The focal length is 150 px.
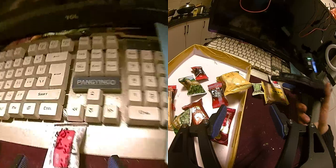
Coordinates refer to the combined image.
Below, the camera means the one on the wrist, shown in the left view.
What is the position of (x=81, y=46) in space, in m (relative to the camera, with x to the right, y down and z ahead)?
(-0.003, -0.051, 0.197)

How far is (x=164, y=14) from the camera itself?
6.44 inches

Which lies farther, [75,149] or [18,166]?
[75,149]

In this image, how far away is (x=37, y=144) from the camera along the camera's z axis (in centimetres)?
15.4

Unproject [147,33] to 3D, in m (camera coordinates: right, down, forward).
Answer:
(0.092, -0.078, 0.193)

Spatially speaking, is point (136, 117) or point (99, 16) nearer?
point (136, 117)

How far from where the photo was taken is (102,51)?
7.41 inches

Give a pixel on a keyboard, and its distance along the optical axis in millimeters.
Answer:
(39,81), 182 millimeters

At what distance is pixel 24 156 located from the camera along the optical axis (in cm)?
9.4

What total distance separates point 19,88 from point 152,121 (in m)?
0.169

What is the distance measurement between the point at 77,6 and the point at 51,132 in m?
0.171

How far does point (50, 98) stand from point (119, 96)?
0.079m

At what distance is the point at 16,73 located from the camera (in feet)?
0.659

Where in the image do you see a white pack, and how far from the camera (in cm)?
[65, 150], 12.6 cm

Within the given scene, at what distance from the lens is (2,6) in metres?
0.193

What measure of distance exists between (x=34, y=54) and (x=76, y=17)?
8.6cm

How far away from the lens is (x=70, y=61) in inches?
7.68

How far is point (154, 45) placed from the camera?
17.8 centimetres

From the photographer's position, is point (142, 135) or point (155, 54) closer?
point (142, 135)
